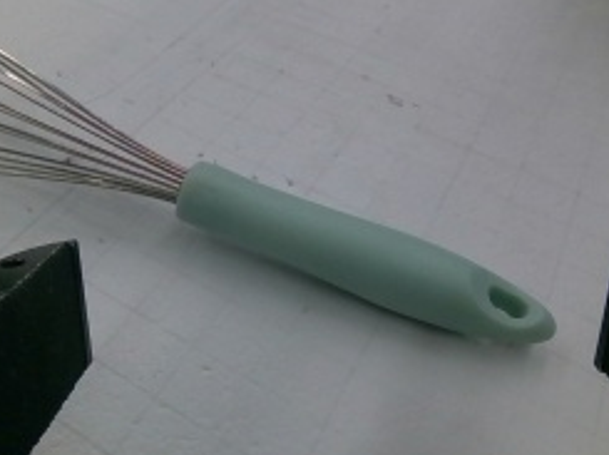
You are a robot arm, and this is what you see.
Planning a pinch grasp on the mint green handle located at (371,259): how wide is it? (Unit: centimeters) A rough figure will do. ~2 cm
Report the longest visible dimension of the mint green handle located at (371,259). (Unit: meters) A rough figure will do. ~0.13 m
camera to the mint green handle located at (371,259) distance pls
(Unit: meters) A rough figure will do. ~0.17 m
